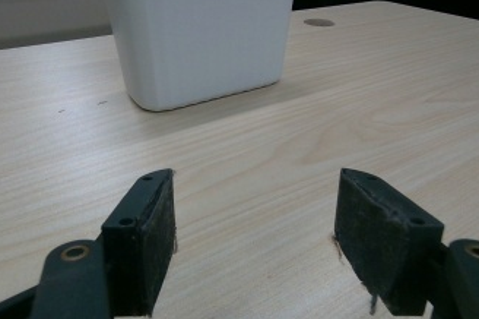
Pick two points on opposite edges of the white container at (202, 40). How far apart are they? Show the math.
Actual span ≈ 14.0 cm
Opposite edges: (119, 51), (284, 51)
Apparent span = 284 - 119 = 165 px
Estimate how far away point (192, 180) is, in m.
0.193
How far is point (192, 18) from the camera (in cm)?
22.3
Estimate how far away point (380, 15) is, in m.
0.545
